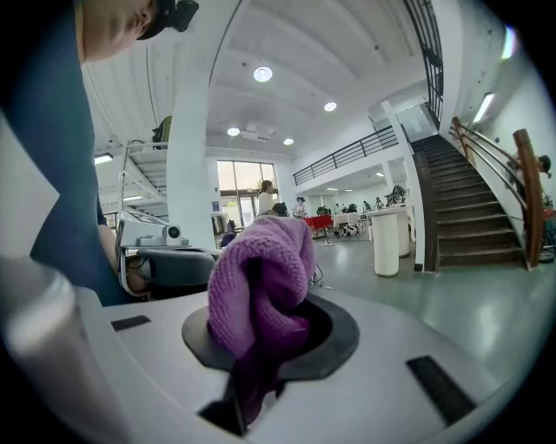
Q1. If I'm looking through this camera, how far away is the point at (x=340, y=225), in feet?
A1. 14.8 ft

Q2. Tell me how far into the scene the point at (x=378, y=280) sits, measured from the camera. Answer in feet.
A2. 4.0 ft

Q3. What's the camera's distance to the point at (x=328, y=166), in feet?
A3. 20.5 ft

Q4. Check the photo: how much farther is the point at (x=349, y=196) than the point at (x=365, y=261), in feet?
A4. 16.5 ft

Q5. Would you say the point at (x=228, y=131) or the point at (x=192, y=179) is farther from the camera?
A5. The point at (x=228, y=131)

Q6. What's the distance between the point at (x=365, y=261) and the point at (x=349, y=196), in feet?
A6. 19.9 ft

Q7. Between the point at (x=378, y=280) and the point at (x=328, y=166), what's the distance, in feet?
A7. 20.7 ft

